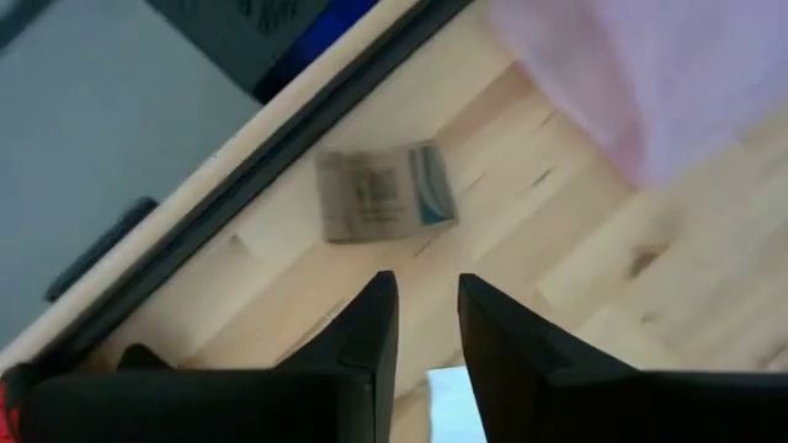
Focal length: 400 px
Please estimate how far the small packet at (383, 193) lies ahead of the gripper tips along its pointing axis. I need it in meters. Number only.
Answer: 0.161
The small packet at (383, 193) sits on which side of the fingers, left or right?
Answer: left
